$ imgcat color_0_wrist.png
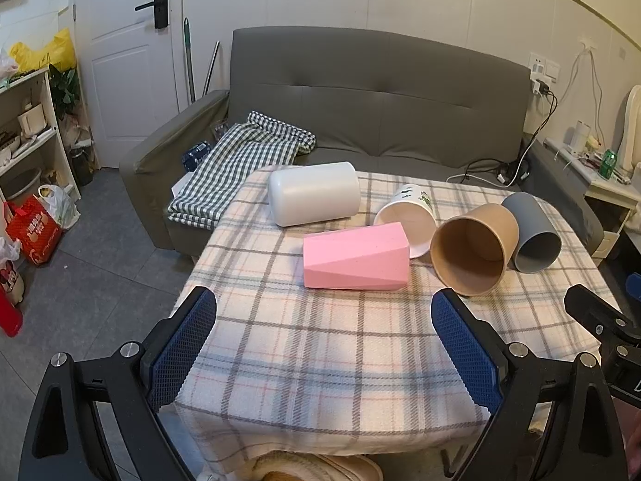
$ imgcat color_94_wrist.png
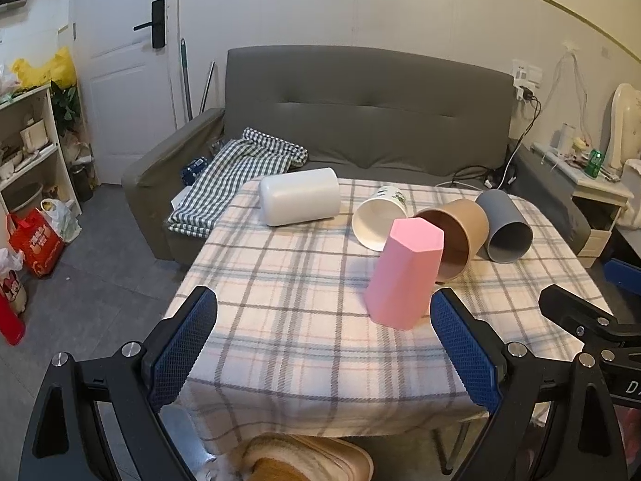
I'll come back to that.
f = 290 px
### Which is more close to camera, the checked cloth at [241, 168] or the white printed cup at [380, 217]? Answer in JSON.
{"result": "white printed cup"}

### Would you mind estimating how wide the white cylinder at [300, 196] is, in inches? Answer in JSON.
{"result_in": 2.7}

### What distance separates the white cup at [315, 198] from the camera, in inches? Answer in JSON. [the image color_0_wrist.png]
{"result_in": 12.8}

